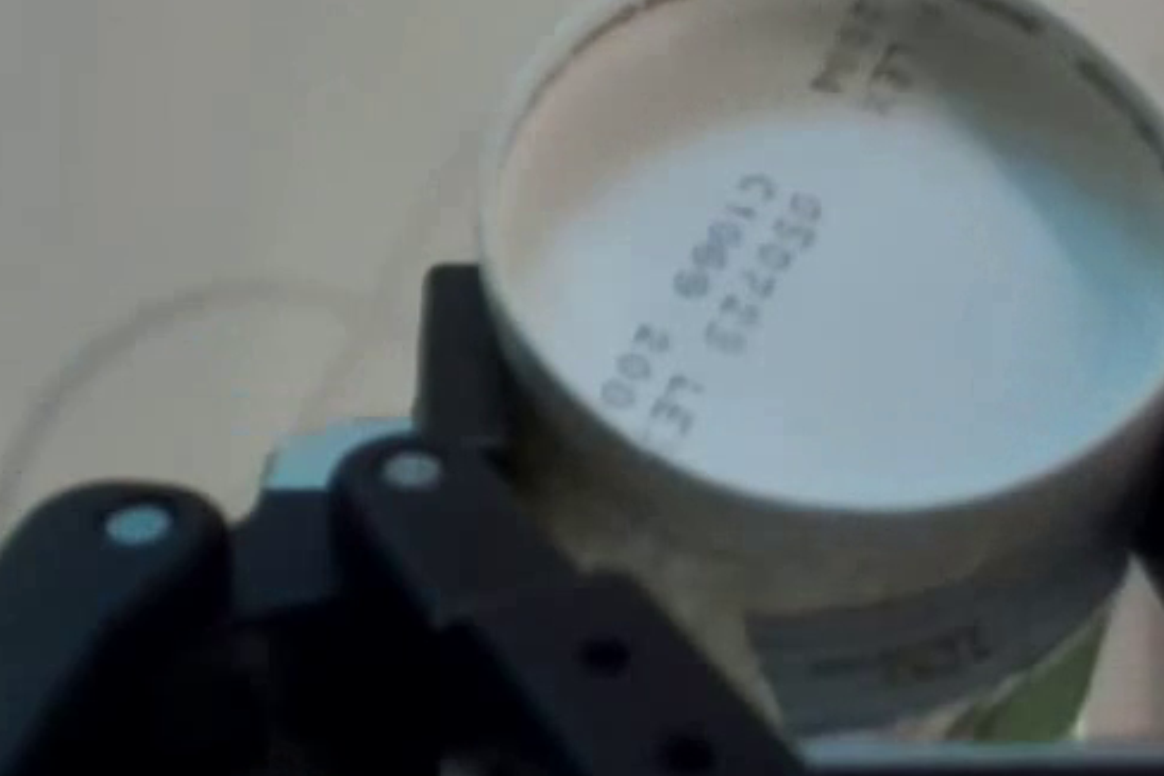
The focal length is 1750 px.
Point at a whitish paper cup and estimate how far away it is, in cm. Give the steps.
Pixel: (853, 213)
Edge pixels: (536, 58), (1126, 535)
Apparent size = sqrt((1126 - 536)^2 + (535 - 58)^2) = 759 px
Physical size ≈ 6.3 cm
Distance = focal length * physical size / apparent size = 1750 * 6.3 / 759 = 14.5 cm
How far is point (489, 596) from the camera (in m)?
0.103
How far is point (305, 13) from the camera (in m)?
0.450
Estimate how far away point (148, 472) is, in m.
0.430
